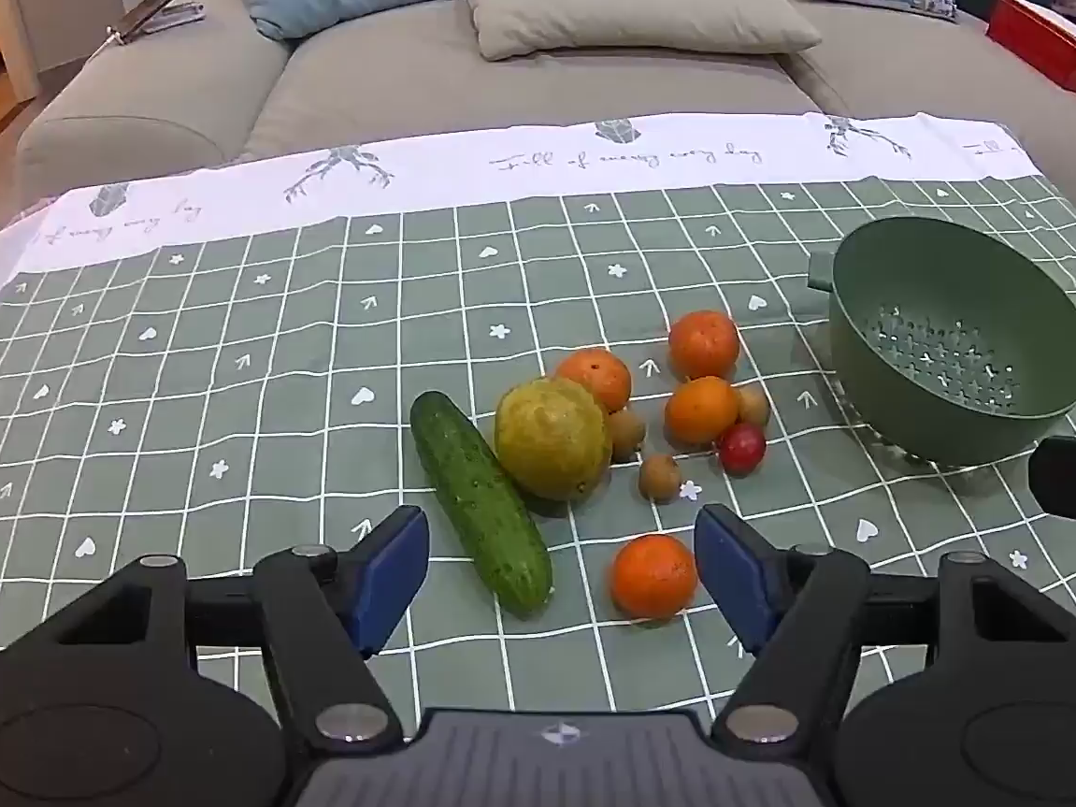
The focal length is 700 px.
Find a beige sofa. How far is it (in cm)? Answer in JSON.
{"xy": [557, 74], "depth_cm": 80.4}
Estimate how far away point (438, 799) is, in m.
0.05
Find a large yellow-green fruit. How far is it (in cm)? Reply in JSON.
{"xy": [552, 437], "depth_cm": 35.9}
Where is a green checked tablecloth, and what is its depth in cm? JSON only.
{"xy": [183, 384], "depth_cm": 45.4}
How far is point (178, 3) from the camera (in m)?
0.92
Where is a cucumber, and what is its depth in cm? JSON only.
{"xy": [480, 502], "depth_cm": 35.3}
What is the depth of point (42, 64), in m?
2.08
